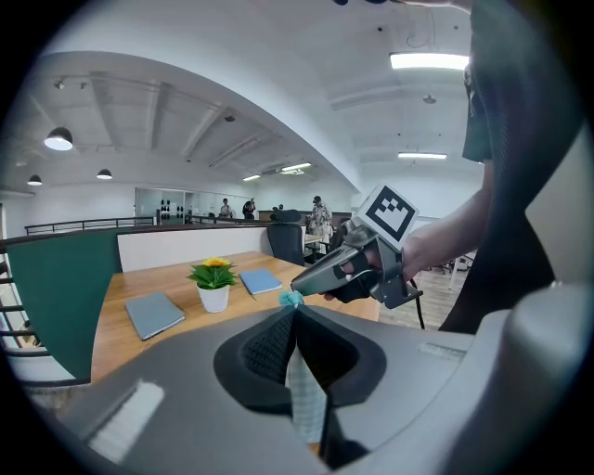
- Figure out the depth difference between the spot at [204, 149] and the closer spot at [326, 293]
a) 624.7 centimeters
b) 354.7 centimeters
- b) 354.7 centimeters
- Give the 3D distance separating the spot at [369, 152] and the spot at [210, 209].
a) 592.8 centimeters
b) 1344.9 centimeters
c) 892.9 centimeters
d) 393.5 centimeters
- a) 592.8 centimeters
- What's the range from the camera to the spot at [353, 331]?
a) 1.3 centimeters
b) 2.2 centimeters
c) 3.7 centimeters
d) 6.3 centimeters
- d) 6.3 centimeters
